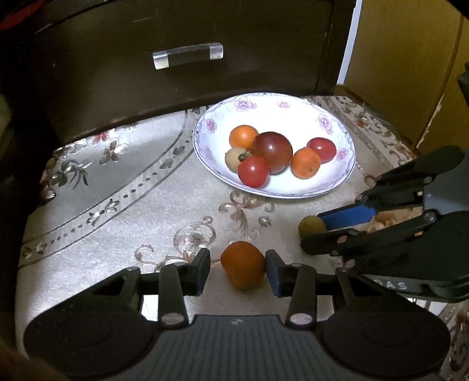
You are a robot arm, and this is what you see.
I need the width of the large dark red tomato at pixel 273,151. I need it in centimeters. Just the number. 4.1
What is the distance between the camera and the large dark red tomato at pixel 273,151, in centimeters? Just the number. 19.2
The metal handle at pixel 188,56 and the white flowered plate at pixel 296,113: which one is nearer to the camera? metal handle
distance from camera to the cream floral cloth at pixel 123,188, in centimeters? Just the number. 21.5
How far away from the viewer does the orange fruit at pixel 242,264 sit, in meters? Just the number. 0.134
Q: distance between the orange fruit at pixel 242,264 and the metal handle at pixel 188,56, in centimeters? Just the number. 24.2
